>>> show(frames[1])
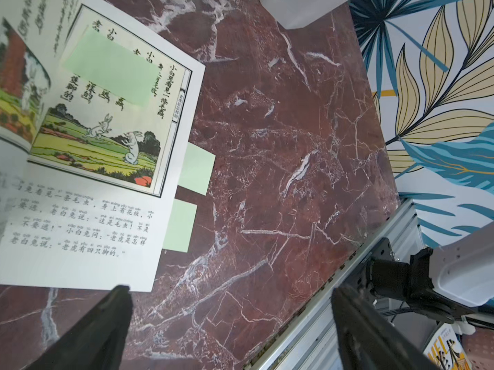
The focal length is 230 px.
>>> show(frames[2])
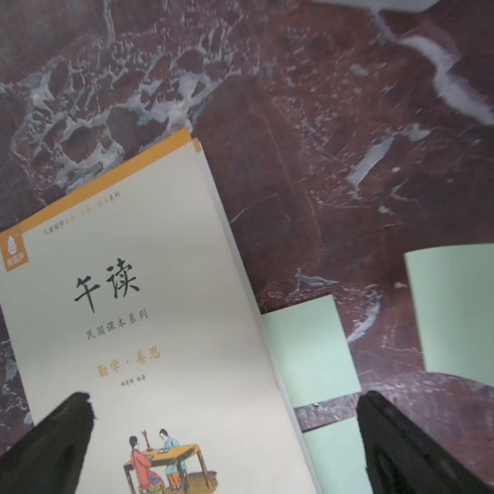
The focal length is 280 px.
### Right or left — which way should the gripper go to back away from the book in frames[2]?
right

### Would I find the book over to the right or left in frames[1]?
left

